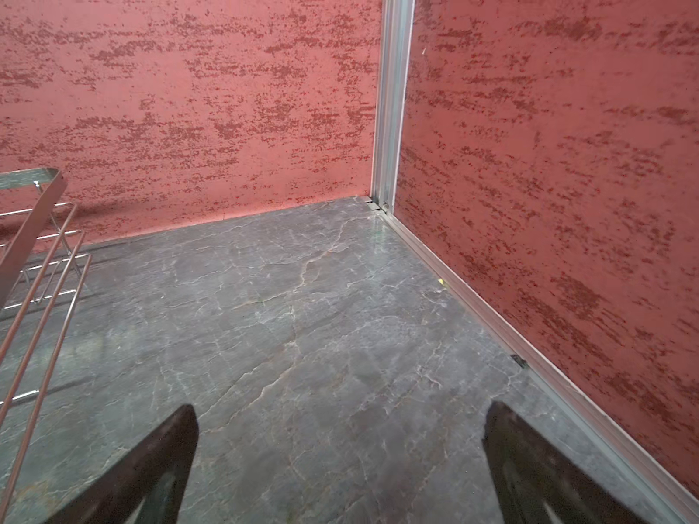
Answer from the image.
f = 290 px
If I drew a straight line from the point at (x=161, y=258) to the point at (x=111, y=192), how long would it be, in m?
Around 0.125 m.
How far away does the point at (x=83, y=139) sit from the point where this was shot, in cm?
It's about 34.0 cm away.
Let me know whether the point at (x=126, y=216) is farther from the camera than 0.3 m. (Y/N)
Y.
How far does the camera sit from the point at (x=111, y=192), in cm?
Roughly 38.3 cm.
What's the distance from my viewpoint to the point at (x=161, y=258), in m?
Looks like 0.357 m.
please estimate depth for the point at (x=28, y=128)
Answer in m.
0.316 m or so.
